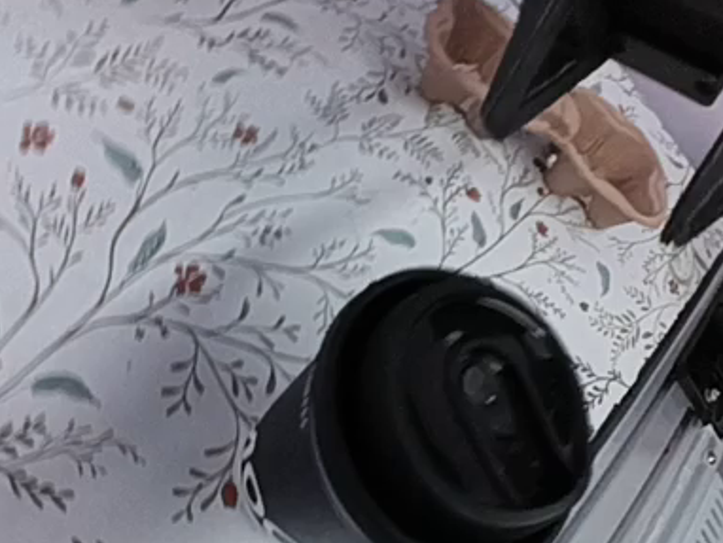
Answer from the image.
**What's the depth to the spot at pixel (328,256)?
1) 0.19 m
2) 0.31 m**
2

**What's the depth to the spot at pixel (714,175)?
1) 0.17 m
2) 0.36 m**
1

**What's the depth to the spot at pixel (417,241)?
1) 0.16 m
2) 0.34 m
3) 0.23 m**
2

